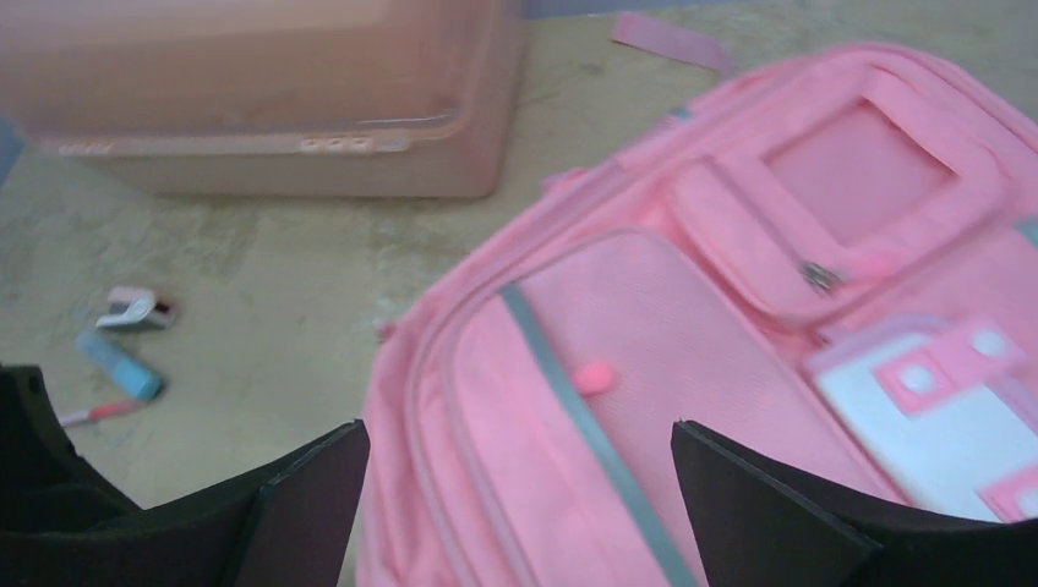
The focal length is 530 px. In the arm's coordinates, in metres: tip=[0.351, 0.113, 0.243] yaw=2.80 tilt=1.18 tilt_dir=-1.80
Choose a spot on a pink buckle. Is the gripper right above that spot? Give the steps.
Pink buckle: pixel (971, 354)
Spot straight below the gripper: (581, 473)
Error right in the image: about 0.174 m
Error up in the image: about 0.046 m
Image right, in the arm's axes = (cos(yaw), sin(yaw)) = (cos(2.80), sin(2.80)) = (-0.942, 0.335)
Image up, in the arm's axes = (-sin(yaw), cos(yaw)) = (-0.335, -0.942)
Move = error right * image right + error up * image up = 0.174 * (-0.942, 0.335) + 0.046 * (-0.335, -0.942) = (-0.179, 0.015) m
Target = tip + move = (0.351, 0.113) + (-0.179, 0.015) = (0.172, 0.128) m
Distance to move = sqrt((-0.179)^2 + 0.015^2) = 0.180 m
Lined up (within 0.02 m)? 0.180 >= 0.02, so no
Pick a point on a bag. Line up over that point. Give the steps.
Bag: pixel (765, 280)
Spot straight below the gripper: (581, 473)
Error right in the image: about 0.096 m
Error up in the image: about 0.091 m
Image right, in the arm's axes = (cos(yaw), sin(yaw)) = (cos(2.80), sin(2.80)) = (-0.942, 0.335)
Image up, in the arm's axes = (-sin(yaw), cos(yaw)) = (-0.335, -0.942)
Move = error right * image right + error up * image up = 0.096 * (-0.942, 0.335) + 0.091 * (-0.335, -0.942) = (-0.121, -0.054) m
Target = tip + move = (0.351, 0.113) + (-0.121, -0.054) = (0.230, 0.059) m
Distance to move = sqrt((-0.121)^2 + (-0.054)^2) = 0.133 m
Lined up already (within 0.02 m)? 0.133 >= 0.02, so no
